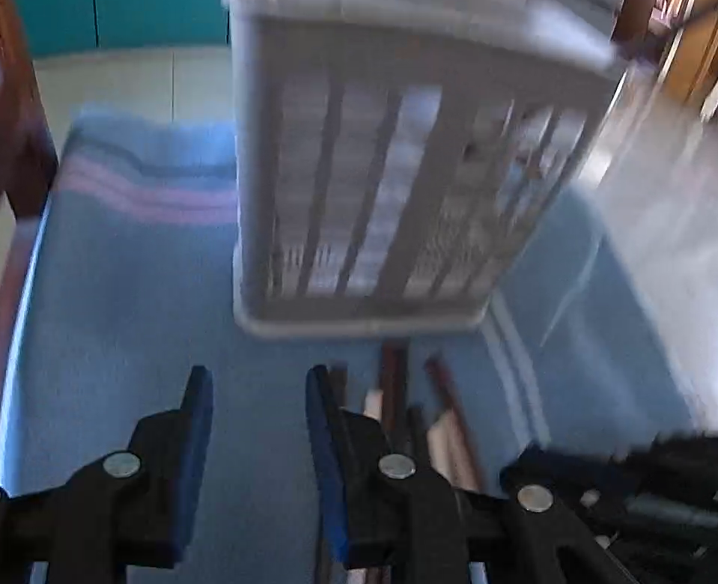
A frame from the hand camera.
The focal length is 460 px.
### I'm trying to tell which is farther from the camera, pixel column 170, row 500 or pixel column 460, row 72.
pixel column 460, row 72

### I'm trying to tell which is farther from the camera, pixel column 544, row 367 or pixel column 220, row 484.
pixel column 544, row 367

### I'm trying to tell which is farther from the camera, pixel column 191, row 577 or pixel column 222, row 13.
pixel column 222, row 13

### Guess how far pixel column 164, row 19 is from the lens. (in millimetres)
1113

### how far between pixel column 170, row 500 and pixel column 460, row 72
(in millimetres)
119

